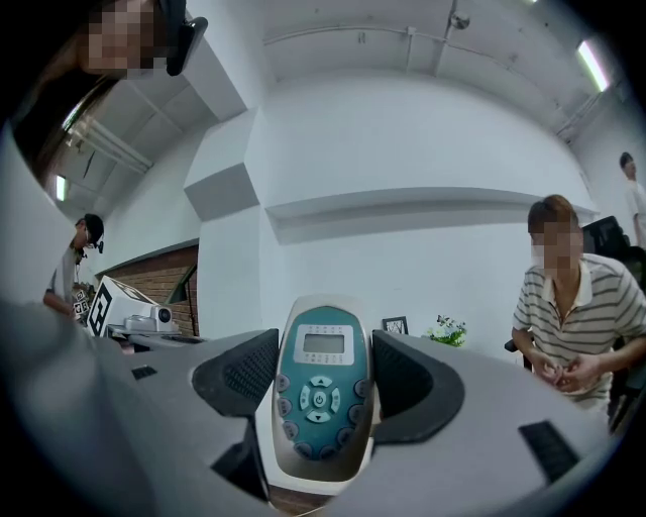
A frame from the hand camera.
Question: How much distance separates the camera from pixel (430, 229)?
(A) 0.434 m (B) 0.716 m (C) 0.264 m (D) 0.160 m
Answer: (B)

Question: How far back from the lens is pixel (415, 248)?
(A) 1.979 m (B) 1.406 m (C) 0.999 m (D) 0.710 m
Answer: (D)

Question: Could you check if pixel (298, 337) is closer to the camera than 0.2 m?
(A) No (B) Yes
Answer: (B)

Question: Taking depth into account, what's the distance between pixel (430, 229) and pixel (415, 248)?
(A) 0.072 m (B) 0.035 m (C) 0.017 m (D) 0.149 m
Answer: (D)

Question: depth from camera for pixel (364, 134)
(A) 1.143 m (B) 1.883 m (C) 0.422 m (D) 0.694 m
Answer: (D)

